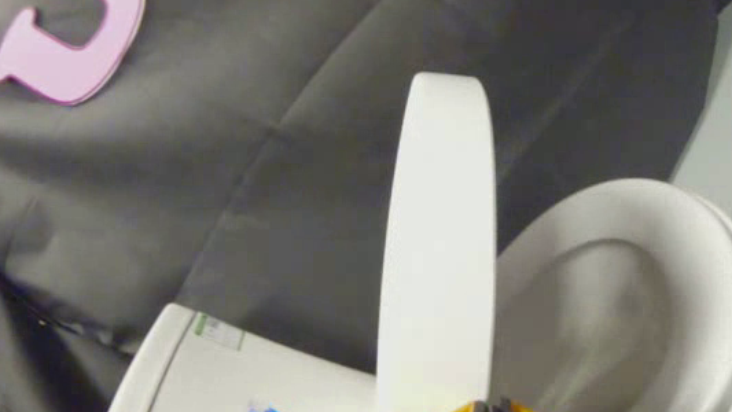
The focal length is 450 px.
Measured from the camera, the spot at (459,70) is 26.0 in away.
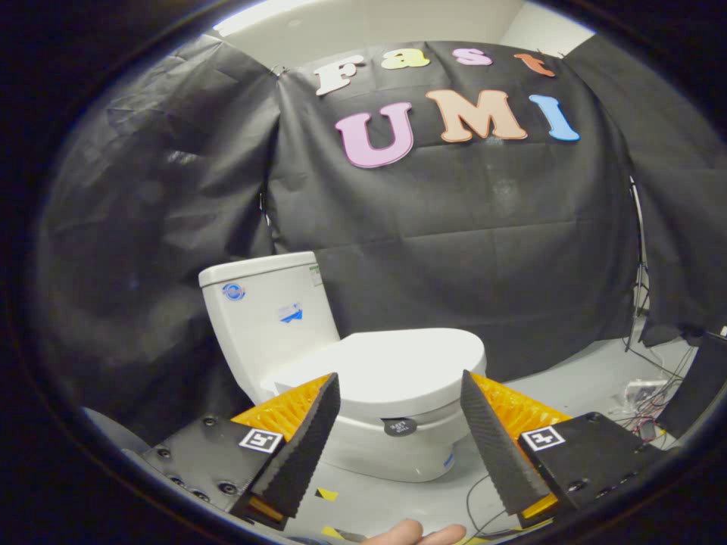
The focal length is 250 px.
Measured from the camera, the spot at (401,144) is 30.7 in away.
